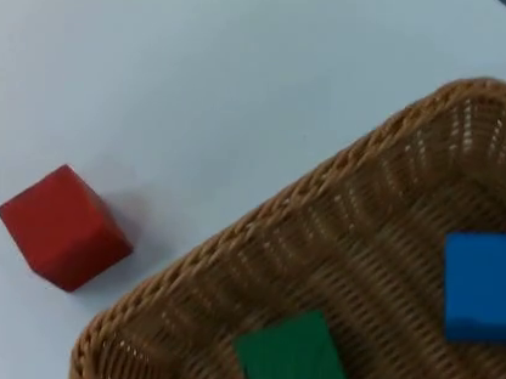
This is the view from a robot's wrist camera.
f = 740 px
### Loading items starting from the right side of the image, is the green cube at pixel (290, 360) loaded before or after the blue cube at pixel (495, 282)?
after

### If the image were wrongly displayed as its mirror image, which way would one look from the blue cube at pixel (495, 282) to find the green cube at pixel (290, 360), left or right?
right

### If paint floods the photo upward from the bottom, does the red cube at pixel (65, 232) stay clear of it longer than the green cube at pixel (290, 360)?
yes

